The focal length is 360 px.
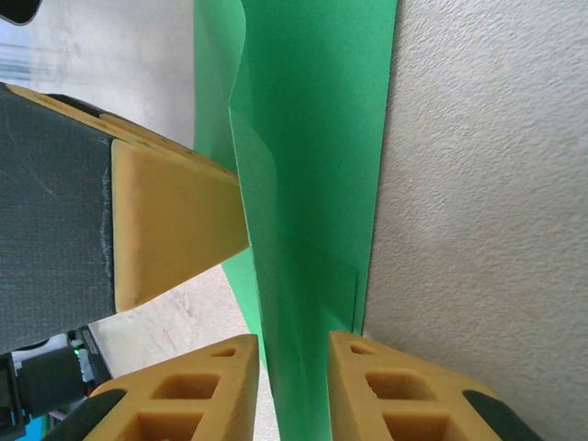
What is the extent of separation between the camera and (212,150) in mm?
148

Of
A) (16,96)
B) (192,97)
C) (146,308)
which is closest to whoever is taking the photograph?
(16,96)

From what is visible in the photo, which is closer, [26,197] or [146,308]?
[26,197]

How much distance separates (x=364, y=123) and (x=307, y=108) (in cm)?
2.0

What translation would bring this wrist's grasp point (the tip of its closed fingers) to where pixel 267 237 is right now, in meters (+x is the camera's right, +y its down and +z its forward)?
(-0.007, -0.029, 0.008)

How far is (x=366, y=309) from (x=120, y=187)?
2.67 inches

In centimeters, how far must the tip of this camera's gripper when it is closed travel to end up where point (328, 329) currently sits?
1.6

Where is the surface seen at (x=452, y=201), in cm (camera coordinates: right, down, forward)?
(3.4, -0.4, 7.6)

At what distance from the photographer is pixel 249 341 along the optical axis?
85 mm

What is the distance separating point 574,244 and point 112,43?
0.825 feet

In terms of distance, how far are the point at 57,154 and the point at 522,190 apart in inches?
3.40

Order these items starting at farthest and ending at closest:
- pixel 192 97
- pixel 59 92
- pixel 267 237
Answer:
pixel 59 92, pixel 192 97, pixel 267 237

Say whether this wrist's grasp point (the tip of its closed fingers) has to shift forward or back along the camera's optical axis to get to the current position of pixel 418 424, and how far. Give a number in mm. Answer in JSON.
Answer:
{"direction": "back", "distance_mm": 34}

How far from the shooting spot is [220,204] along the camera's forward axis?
0.286 feet

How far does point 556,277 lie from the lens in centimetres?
6.4

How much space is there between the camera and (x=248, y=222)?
93 mm

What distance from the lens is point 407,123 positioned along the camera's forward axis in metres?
0.081

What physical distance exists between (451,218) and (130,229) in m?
0.067

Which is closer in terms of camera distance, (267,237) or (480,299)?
(480,299)

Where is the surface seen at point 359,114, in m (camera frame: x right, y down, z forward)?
(0.017, -0.026, 0.089)

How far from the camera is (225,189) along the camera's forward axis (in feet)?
0.287

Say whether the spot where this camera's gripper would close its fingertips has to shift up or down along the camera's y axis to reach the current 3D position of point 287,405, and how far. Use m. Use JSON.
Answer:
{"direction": "down", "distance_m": 0.024}

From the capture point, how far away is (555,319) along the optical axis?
65mm

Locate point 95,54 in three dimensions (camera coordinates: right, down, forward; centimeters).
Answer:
(-13.9, -11.5, 25.3)

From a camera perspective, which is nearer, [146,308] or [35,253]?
[35,253]

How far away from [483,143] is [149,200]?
0.220ft

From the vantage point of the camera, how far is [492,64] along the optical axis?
66mm
